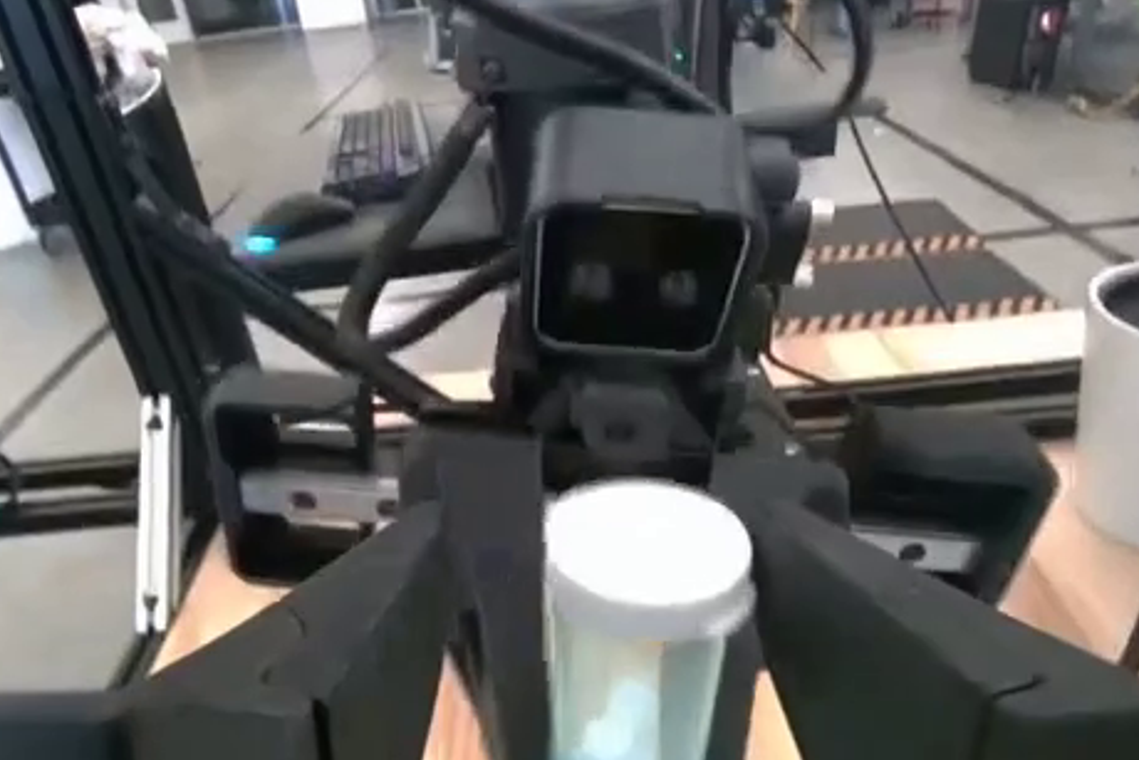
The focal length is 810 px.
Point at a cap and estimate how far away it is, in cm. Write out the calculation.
Position in the image: (647, 543)
Edges: (548, 559), (751, 559)
Size in pixels = 751 − 548 = 203 px
Real size ≈ 2.5 cm
Depth = focal length × real size ÷ size in pixels = 810 × 2.5 ÷ 203 = 10.0 cm
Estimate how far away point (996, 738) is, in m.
0.062
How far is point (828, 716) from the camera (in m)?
0.088
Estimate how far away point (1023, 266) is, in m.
2.598
